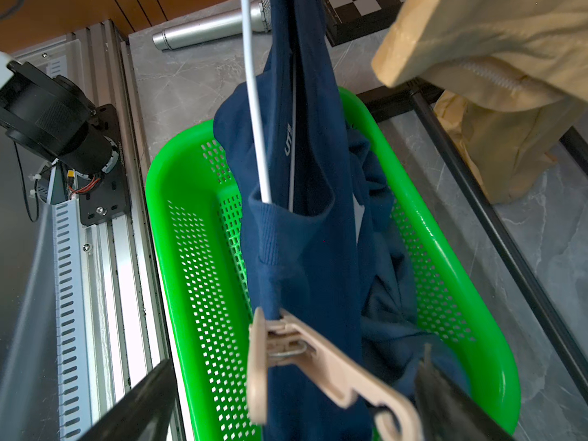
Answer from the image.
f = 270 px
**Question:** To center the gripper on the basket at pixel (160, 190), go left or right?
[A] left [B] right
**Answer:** A

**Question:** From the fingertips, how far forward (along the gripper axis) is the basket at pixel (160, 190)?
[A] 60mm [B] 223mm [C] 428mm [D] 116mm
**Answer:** B

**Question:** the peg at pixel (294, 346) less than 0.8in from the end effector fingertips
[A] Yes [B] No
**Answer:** A

